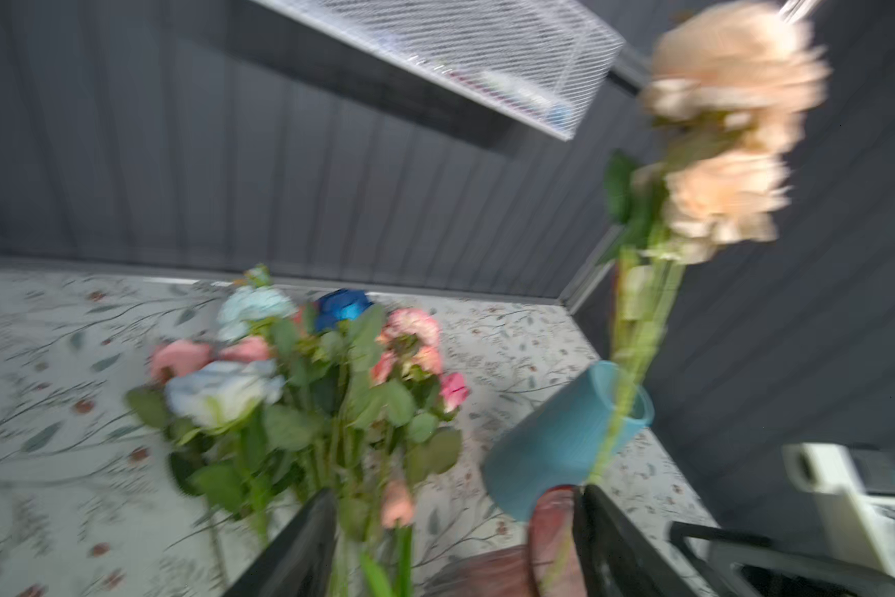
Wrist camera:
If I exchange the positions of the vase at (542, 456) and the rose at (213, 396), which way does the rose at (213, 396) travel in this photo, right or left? right
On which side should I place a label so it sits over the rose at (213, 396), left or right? left
